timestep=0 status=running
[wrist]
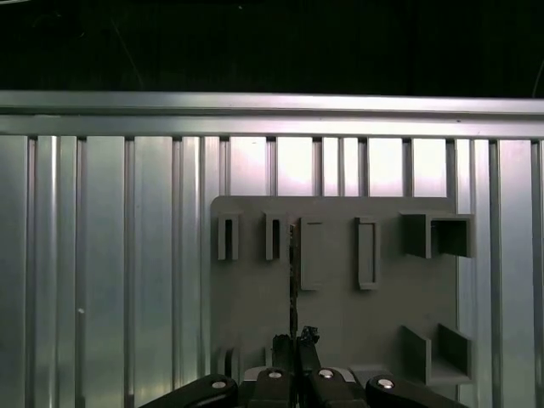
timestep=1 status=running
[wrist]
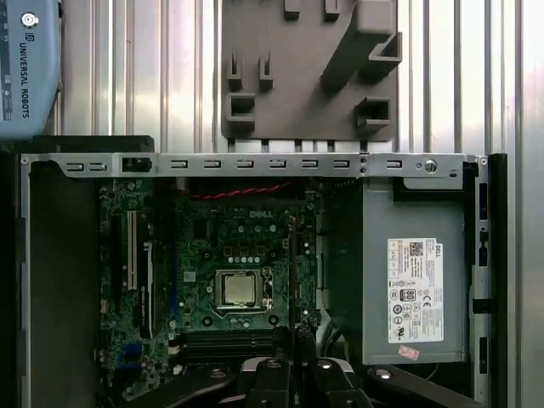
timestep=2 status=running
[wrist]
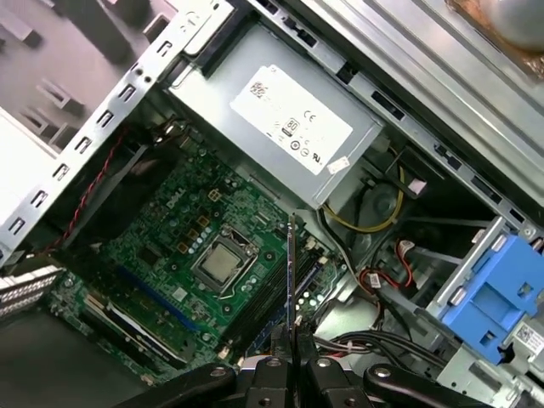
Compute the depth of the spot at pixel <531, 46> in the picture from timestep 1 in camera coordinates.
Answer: 417 mm
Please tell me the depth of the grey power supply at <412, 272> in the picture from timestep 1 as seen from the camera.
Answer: 250 mm
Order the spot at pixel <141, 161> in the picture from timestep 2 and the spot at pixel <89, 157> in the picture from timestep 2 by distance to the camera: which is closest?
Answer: the spot at pixel <89, 157> in the picture from timestep 2
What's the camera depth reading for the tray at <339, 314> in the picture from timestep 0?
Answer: 279 mm
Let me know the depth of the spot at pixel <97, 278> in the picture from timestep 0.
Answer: 275 mm
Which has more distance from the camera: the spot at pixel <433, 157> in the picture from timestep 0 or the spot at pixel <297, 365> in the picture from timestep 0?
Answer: the spot at pixel <433, 157> in the picture from timestep 0
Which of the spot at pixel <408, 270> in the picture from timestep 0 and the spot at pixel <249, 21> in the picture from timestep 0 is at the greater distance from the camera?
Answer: the spot at pixel <249, 21> in the picture from timestep 0
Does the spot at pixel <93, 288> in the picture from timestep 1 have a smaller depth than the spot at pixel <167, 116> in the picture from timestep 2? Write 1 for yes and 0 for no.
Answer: 0
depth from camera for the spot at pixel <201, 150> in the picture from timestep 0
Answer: 285 mm
